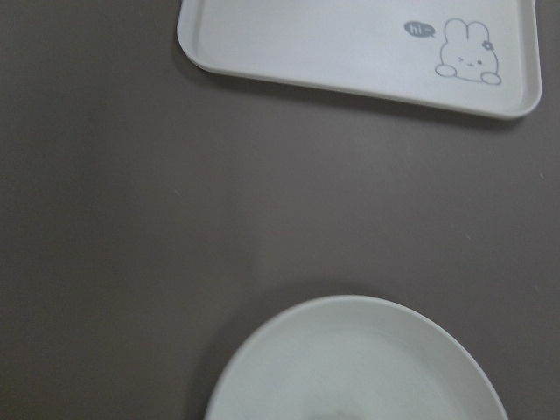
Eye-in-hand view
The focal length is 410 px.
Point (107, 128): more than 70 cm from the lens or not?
No

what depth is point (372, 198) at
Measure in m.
The camera is 0.310 m from point (372, 198).

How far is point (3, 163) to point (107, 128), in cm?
About 7.5 cm.

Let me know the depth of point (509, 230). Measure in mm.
315 mm from the camera.

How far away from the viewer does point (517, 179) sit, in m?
0.327 m, roughly.

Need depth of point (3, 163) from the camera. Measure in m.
Somewhere near 0.288 m.

